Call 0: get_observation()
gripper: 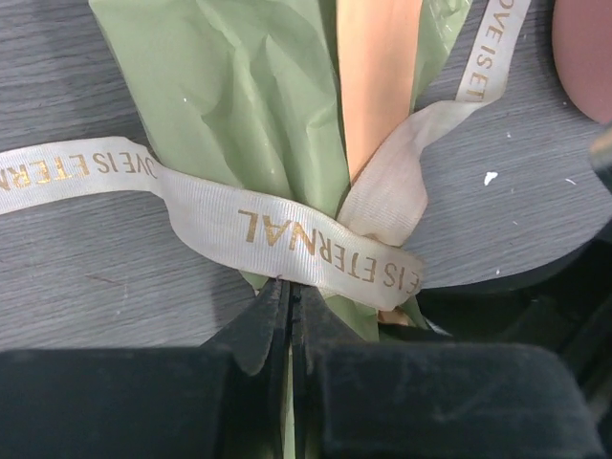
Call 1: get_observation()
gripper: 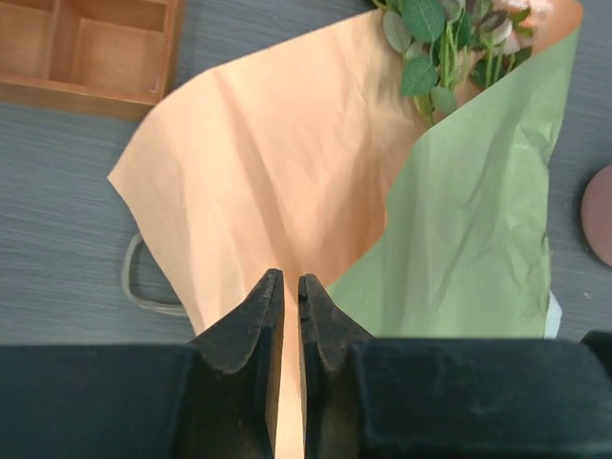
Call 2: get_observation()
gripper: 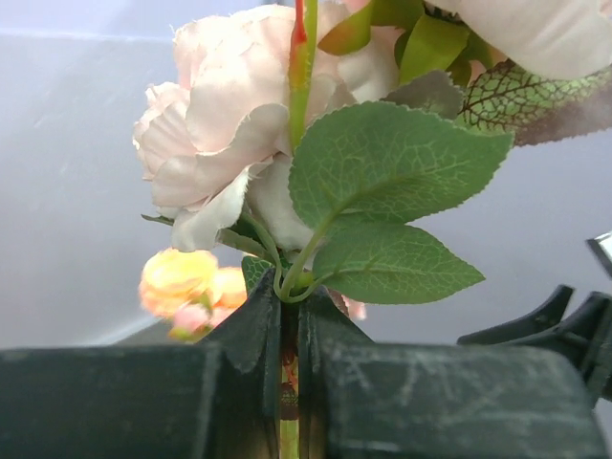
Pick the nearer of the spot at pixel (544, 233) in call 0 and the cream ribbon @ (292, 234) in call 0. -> The cream ribbon @ (292, 234) in call 0
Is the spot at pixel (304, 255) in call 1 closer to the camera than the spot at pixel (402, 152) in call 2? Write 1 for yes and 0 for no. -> 0
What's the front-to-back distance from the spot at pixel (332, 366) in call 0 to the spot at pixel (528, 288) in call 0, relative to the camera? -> 0.119 metres
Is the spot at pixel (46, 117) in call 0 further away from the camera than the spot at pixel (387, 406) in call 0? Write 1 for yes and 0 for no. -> 1
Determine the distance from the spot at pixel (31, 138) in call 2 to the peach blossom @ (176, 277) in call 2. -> 0.408 metres
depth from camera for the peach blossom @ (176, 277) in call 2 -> 0.376 metres
